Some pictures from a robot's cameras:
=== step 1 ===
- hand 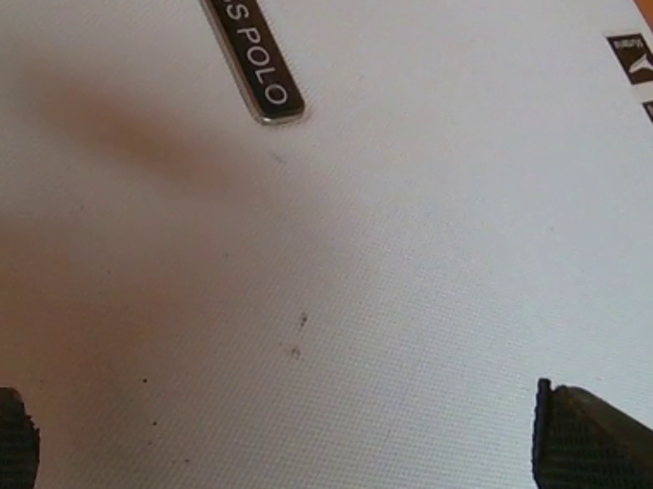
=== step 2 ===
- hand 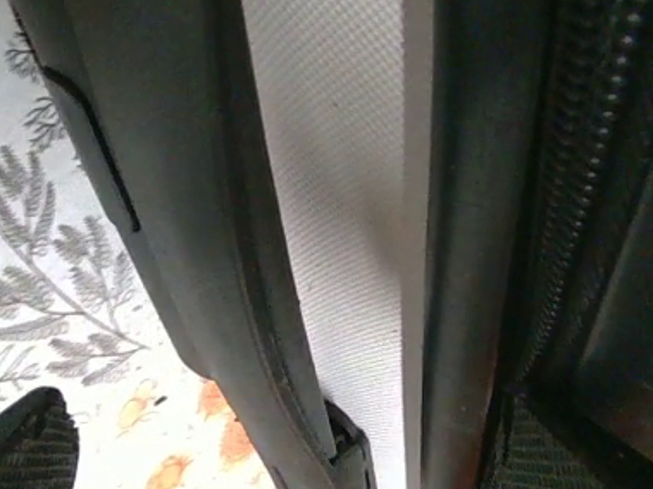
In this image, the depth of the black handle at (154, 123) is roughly 7 centimeters.
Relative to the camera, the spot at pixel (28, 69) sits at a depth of 13 centimeters.
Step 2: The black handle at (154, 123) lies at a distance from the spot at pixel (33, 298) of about 10 centimeters.
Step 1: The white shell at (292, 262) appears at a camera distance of 15 centimeters.
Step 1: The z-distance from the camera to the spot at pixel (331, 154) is 16 centimeters.
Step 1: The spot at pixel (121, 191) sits 13 centimeters from the camera.
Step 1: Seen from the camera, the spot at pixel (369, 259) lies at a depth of 16 centimeters.
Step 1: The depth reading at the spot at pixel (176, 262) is 14 centimeters.
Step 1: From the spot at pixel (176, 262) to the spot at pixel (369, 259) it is 5 centimeters.
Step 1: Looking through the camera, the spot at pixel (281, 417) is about 14 centimeters away.
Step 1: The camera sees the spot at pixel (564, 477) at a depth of 9 centimeters.
